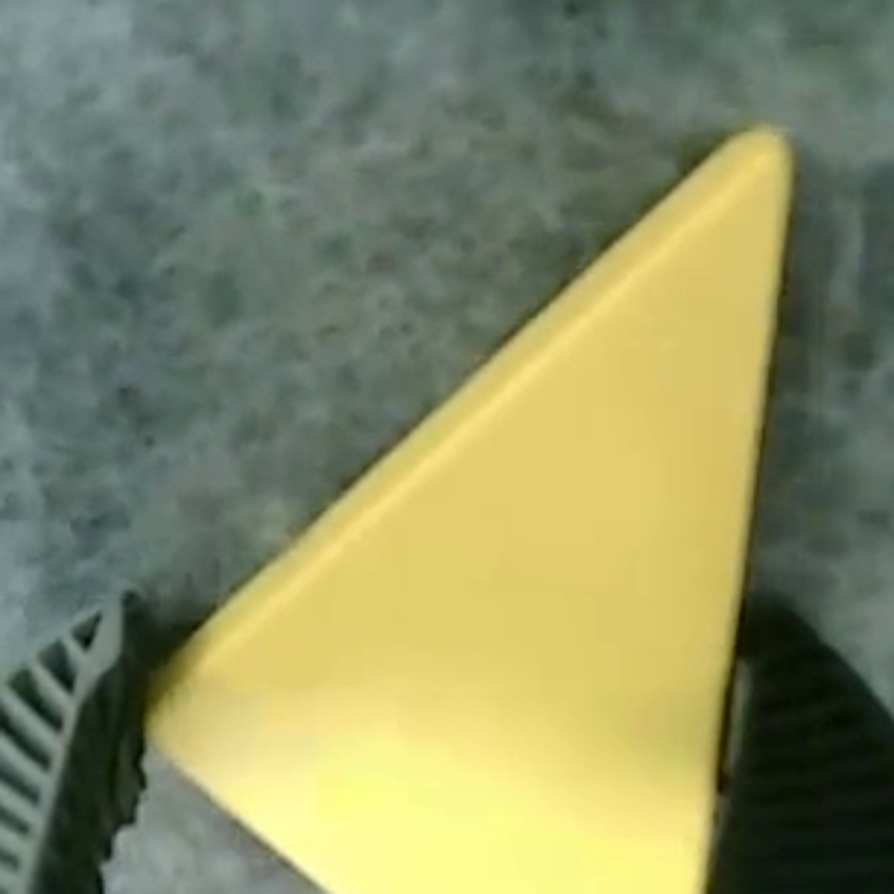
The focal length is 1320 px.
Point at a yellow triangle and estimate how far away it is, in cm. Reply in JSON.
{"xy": [457, 699], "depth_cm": 10.8}
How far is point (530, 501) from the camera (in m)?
0.101
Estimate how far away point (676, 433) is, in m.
0.098
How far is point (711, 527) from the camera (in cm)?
10.1
